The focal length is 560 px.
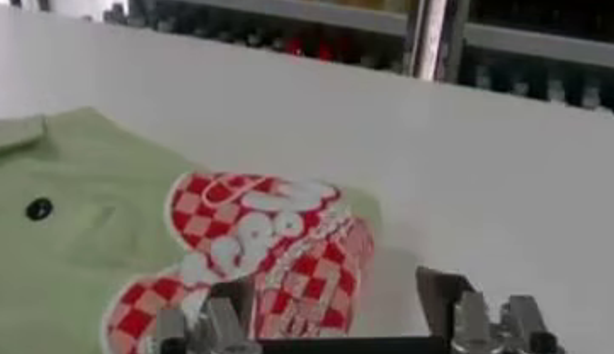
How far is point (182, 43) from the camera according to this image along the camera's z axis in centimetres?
64.6

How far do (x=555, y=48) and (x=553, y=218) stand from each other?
723mm

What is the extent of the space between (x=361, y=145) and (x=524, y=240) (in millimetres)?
151

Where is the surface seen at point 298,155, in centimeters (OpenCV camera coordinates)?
(-0.6, -1.7, 42.8)

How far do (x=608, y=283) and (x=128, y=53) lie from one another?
51.0 cm

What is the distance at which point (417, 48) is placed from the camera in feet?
3.178

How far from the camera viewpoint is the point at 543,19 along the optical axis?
1.002 metres

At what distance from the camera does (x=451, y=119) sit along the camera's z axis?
49.4 cm

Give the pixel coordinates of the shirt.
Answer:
(14,273)

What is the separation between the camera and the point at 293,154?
0.431 meters

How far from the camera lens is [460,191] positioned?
394 millimetres

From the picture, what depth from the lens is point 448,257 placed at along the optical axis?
328 mm

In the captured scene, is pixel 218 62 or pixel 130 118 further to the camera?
pixel 218 62

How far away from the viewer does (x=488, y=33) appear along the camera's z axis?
1008mm

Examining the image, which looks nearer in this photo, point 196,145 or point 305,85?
point 196,145

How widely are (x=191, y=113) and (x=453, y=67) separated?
66.7 centimetres

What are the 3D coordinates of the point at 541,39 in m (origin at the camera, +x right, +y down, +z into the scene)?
(0.425, -0.248, 0.984)

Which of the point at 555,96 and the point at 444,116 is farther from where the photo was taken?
the point at 555,96
